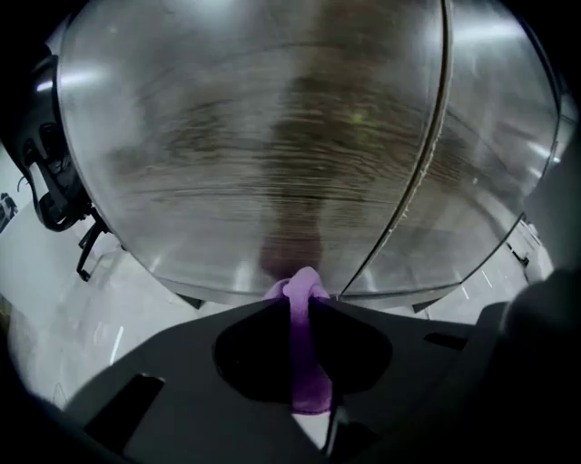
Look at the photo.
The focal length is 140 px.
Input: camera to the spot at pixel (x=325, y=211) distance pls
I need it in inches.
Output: 3.9 in
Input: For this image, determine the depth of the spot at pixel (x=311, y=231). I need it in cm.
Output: 11.2 cm
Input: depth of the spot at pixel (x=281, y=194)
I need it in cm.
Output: 9.0 cm
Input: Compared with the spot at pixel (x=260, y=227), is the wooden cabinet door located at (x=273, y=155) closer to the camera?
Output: Yes
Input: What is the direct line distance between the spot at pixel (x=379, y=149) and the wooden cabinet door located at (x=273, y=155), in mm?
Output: 62 mm
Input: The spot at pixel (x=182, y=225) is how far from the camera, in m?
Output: 0.111 m
